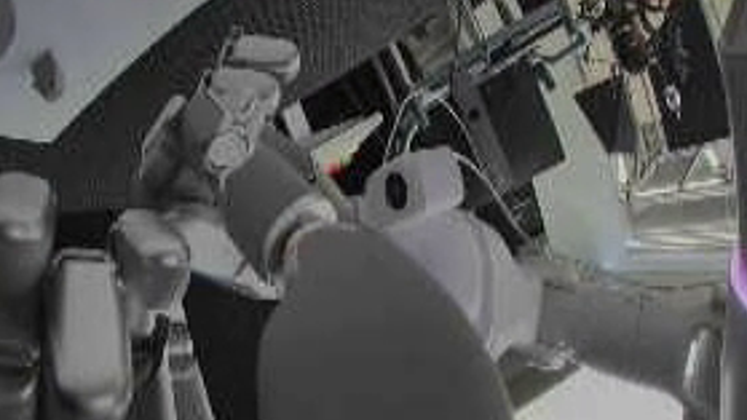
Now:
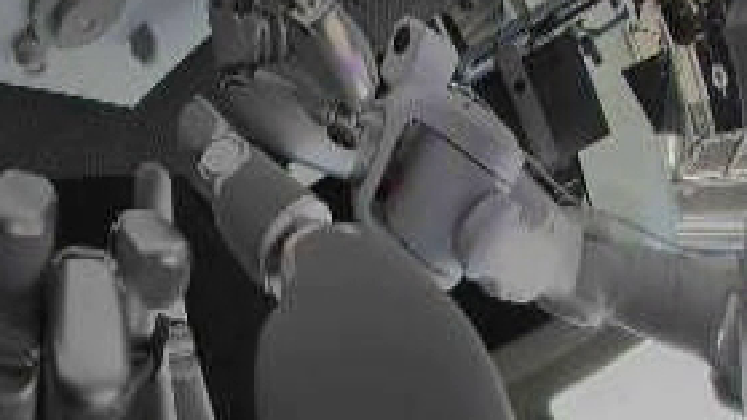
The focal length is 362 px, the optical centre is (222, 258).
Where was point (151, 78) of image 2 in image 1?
[65, 112]
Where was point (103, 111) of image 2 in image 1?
[14, 149]
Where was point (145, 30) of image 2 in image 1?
[49, 59]
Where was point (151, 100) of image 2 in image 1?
[70, 134]
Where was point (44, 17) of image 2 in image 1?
out of view
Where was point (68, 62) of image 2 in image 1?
out of view
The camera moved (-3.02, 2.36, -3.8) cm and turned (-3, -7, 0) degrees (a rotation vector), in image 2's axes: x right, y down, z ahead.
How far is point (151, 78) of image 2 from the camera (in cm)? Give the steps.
Match in image 1: (65, 112)
Lens distortion: too large to triangulate
Depth ≈ 33.4 cm
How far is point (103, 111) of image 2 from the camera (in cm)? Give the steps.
Match in image 1: (14, 149)
Lens distortion: too large to triangulate
Depth ≈ 34.2 cm
